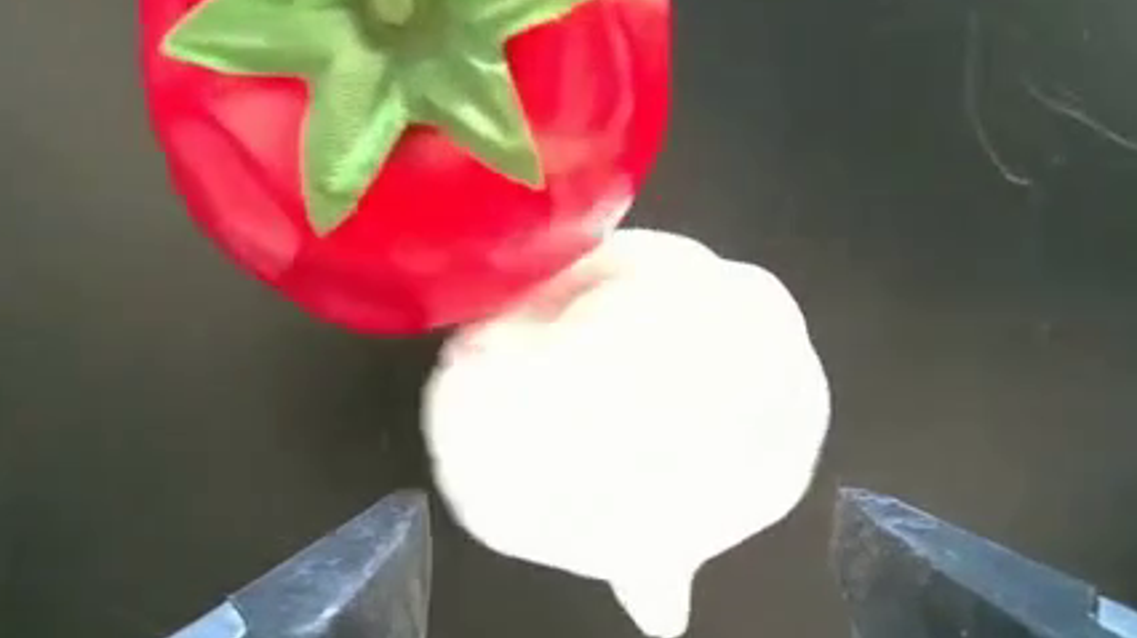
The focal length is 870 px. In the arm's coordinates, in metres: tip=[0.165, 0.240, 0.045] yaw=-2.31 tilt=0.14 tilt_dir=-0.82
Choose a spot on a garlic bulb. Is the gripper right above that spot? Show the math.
Garlic bulb: pixel (625, 417)
Where the gripper would land: (642, 505)
Error right in the image ≈ -0.002 m
Error up in the image ≈ 0.011 m
Image right, in the arm's axes = (cos(yaw), sin(yaw)) = (cos(-2.31), sin(-2.31)) = (-0.674, -0.739)
Image up, in the arm's axes = (-sin(yaw), cos(yaw)) = (0.739, -0.674)
Move = error right · image right + error up · image up = -0.002 · (-0.674, -0.739) + 0.011 · (0.739, -0.674) = (0.009, -0.006) m
Goal = tip + move = (0.165, 0.240) + (0.009, -0.006) = (0.174, 0.234) m
Distance to move = √(0.009² + (-0.006)²) = 0.011 m
Lined up (within 0.02 m)? 0.011 < 0.02, so yes
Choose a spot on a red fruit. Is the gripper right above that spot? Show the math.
Red fruit: pixel (396, 94)
Where the gripper would land: (642, 505)
Error right in the image ≈ -0.028 m
Error up in the image ≈ 0.050 m
Image right, in the arm's axes = (cos(yaw), sin(yaw)) = (cos(-2.31), sin(-2.31)) = (-0.674, -0.739)
Image up, in the arm's axes = (-sin(yaw), cos(yaw)) = (0.739, -0.674)
Move = error right · image right + error up · image up = -0.028 · (-0.674, -0.739) + 0.050 · (0.739, -0.674) = (0.056, -0.013) m
Goal = tip + move = (0.165, 0.240) + (0.056, -0.013) = (0.221, 0.227) m
Distance to move = √(0.056² + (-0.013)²) = 0.057 m
Lined up (within 0.02 m)? 0.057 ≥ 0.02, so no
